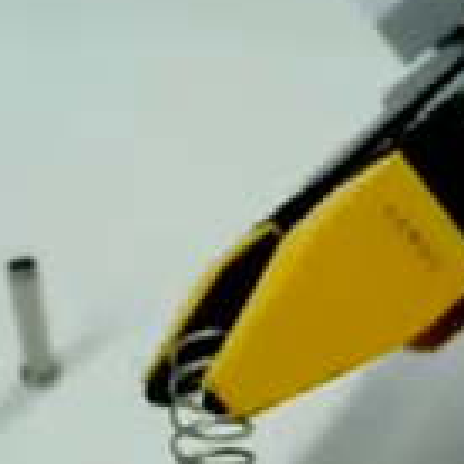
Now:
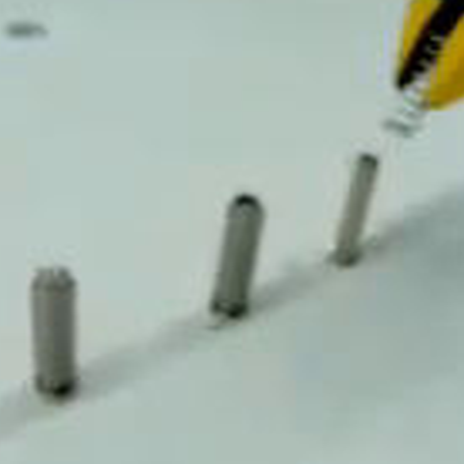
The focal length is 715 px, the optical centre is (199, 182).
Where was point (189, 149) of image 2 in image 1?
out of view
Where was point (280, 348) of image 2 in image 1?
out of view
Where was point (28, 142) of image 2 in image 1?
out of view
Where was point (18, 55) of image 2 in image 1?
out of view
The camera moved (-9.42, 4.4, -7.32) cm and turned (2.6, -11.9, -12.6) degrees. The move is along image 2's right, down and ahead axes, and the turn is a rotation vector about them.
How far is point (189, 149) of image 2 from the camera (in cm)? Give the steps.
Match in image 1: out of view, so can't triangulate
Depth by eye ≈ 43.0 cm
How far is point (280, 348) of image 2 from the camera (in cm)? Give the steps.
Match in image 1: out of view, so can't triangulate
Depth by eye ≈ 29.5 cm
